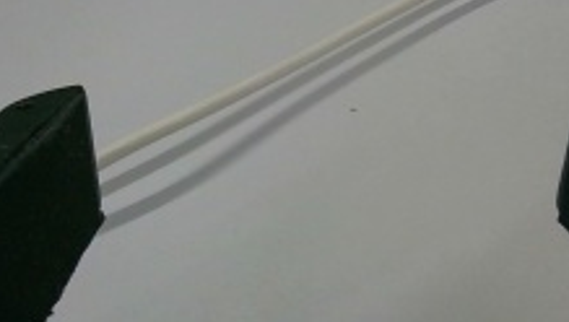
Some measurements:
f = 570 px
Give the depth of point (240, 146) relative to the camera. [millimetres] 236 millimetres
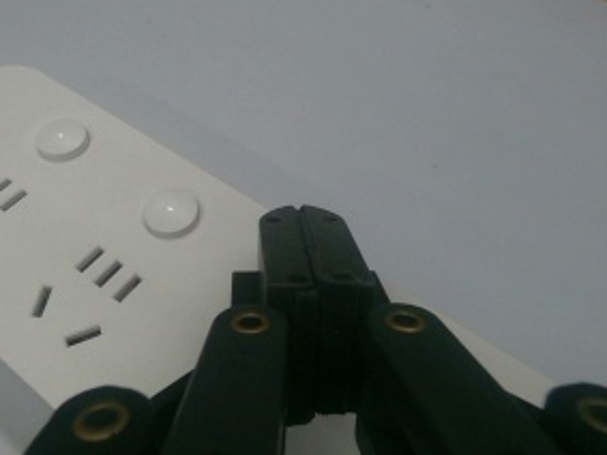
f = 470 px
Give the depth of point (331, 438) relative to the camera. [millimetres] 98 millimetres
